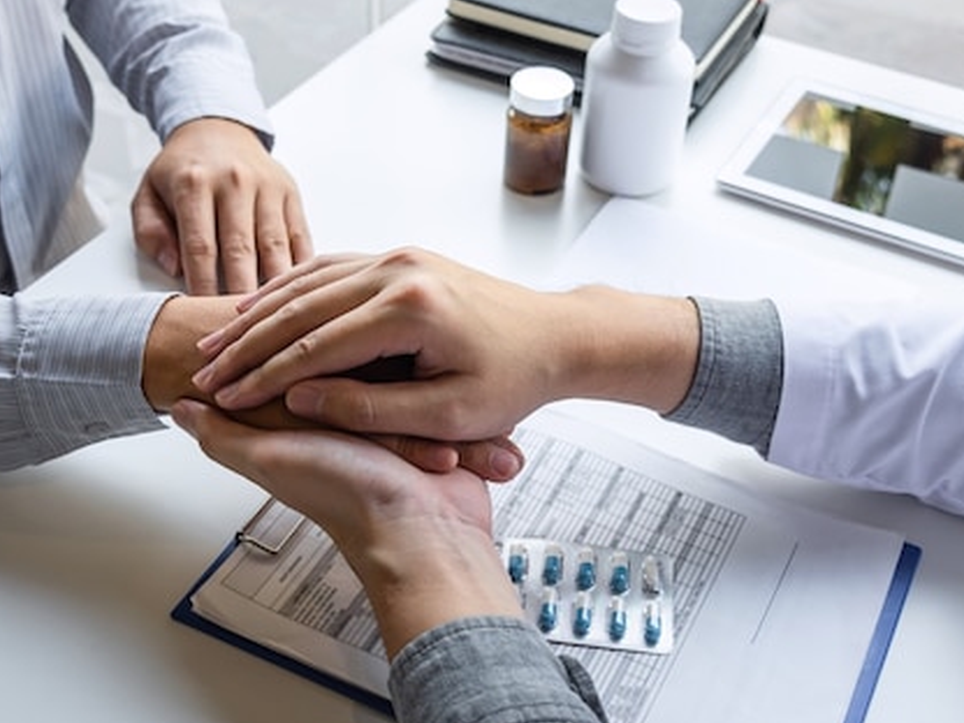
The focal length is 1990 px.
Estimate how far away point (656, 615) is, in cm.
91.5
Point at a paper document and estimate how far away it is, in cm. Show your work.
Pixel: (677, 703)
Opposite edges: (232, 550), (858, 675)
Size in pixels = sqrt((858 - 232)^2 + (675 - 550)^2) = 638 px
Real size ≈ 29.4 cm
Depth = focal length * real size / size in pixels = 1990 * 29.4 / 638 = 91.7 cm
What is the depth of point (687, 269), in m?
1.100
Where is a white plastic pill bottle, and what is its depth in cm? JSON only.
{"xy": [636, 98], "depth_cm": 112.3}
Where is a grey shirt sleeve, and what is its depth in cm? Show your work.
Pixel: (492, 700)
Opposite edges: (392, 696), (601, 705)
Size in pixels = sqrt((601 - 392)^2 + (705 - 696)^2) = 209 px
Real size ≈ 8.8 cm
Depth = focal length * real size / size in pixels = 1990 * 8.8 / 209 = 83.8 cm
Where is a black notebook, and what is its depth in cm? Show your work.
Pixel: (541, 54)
Opposite edges: (429, 49), (745, 56)
Size in pixels = sqrt((745 - 429)^2 + (56 - 49)^2) = 316 px
Real size ≈ 19.9 cm
Depth = focal length * real size / size in pixels = 1990 * 19.9 / 316 = 125.3 cm
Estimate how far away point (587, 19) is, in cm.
122.4
